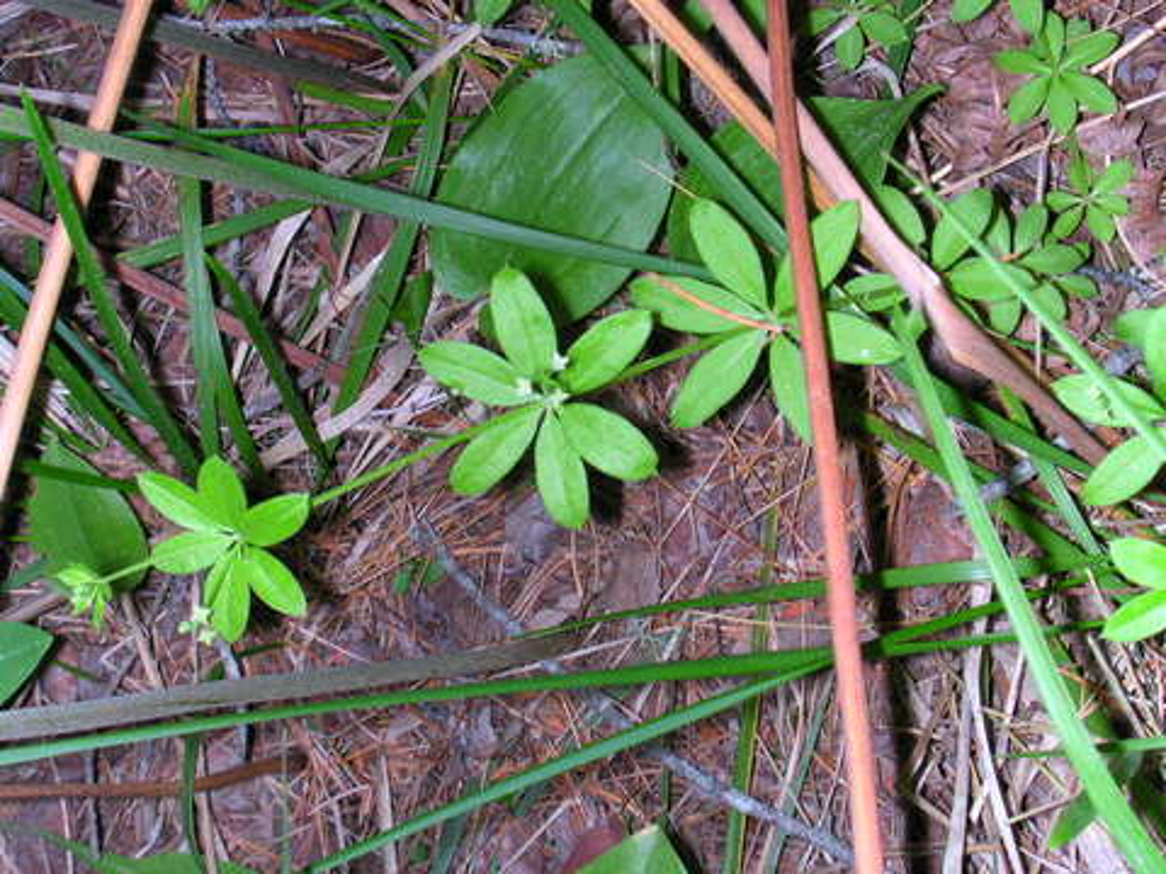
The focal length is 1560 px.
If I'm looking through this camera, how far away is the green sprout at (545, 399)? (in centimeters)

I'd estimate 36.6 cm.

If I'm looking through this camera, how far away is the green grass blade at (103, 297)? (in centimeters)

I'd estimate 41.3 cm.

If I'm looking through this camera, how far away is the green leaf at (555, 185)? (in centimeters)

I'd estimate 44.3 cm.

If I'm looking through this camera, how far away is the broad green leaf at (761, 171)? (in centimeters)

I'd estimate 42.3 cm.

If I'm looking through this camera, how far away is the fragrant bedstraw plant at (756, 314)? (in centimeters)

I'd estimate 36.9 cm.

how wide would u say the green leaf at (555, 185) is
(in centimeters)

Best guess: 5.8 cm.

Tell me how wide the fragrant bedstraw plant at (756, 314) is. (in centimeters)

Maybe 5.8 cm.

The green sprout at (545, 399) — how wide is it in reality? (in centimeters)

Best guess: 5.9 cm.

